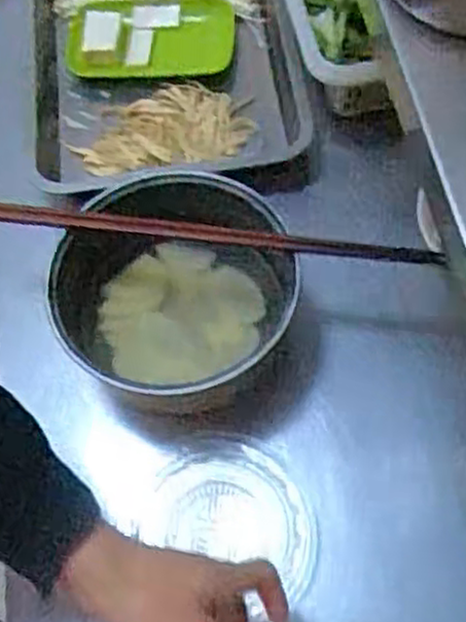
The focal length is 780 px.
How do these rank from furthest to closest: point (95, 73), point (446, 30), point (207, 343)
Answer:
point (95, 73)
point (207, 343)
point (446, 30)

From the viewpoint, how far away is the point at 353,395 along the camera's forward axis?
677mm

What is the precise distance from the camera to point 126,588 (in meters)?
0.463

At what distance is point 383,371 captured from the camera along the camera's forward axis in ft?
2.220

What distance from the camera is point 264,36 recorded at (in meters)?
0.901

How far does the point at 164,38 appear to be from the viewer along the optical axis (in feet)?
2.903

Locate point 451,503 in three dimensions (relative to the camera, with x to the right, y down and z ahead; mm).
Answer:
(180, 159, 643)

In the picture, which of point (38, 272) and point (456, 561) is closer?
point (456, 561)

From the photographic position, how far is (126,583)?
46.4cm

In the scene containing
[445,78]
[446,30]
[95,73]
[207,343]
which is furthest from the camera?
[95,73]

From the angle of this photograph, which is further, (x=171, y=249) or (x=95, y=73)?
(x=95, y=73)

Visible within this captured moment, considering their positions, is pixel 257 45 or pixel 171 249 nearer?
pixel 171 249

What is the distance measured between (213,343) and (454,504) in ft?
0.817

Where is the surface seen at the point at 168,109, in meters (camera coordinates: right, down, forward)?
(-0.068, -0.212, 0.825)

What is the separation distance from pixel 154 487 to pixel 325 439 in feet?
0.506

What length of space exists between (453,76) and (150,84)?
517 mm

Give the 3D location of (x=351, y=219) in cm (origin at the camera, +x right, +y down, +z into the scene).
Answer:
(11.6, -8.9, 76.6)

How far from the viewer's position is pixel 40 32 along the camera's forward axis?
0.912 m

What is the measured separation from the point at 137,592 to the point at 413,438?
0.296 metres

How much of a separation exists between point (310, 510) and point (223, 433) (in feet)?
0.325

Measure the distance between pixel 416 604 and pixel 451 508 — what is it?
0.082 meters

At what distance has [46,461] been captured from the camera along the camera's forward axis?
0.472 metres

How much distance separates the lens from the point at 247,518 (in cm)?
65.6
